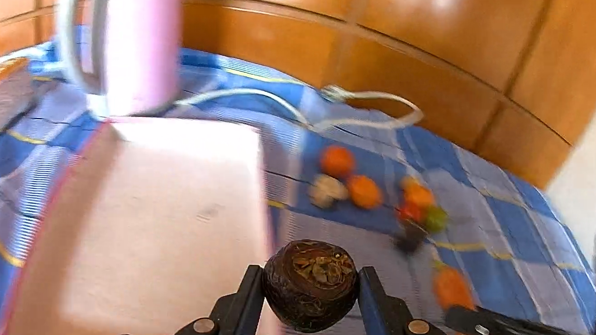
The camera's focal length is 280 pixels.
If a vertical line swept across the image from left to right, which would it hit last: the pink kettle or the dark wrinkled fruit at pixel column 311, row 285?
the dark wrinkled fruit
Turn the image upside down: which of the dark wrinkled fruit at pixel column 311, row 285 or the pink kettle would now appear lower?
the pink kettle
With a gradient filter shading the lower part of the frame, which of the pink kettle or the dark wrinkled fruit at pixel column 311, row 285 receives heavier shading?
the dark wrinkled fruit
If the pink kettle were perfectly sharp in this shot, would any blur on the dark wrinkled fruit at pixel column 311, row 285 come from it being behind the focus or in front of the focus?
in front of the focus
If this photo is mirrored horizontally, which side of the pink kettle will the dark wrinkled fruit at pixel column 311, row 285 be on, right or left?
left
